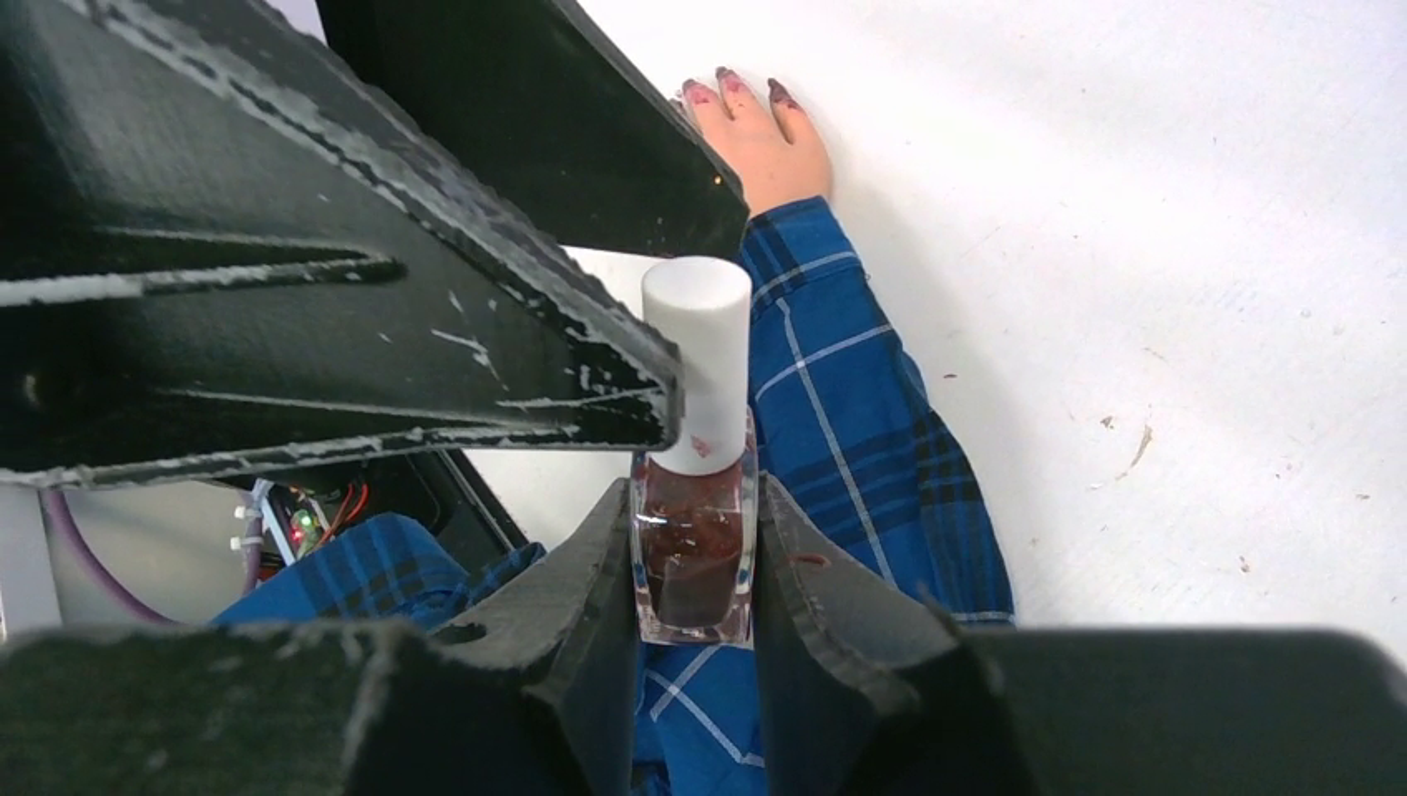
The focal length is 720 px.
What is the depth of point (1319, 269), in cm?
29.1
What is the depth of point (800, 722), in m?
0.074
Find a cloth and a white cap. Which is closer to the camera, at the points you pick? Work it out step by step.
Cloth: at (384, 572), depth: about 24.2 cm
White cap: at (696, 289), depth: about 9.7 cm
Comparison: 9.7 < 24.2
Answer: white cap
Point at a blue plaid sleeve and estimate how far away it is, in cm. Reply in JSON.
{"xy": [861, 451], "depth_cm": 29.5}
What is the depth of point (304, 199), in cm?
7.0
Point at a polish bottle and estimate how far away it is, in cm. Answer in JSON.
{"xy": [691, 480], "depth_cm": 11.0}
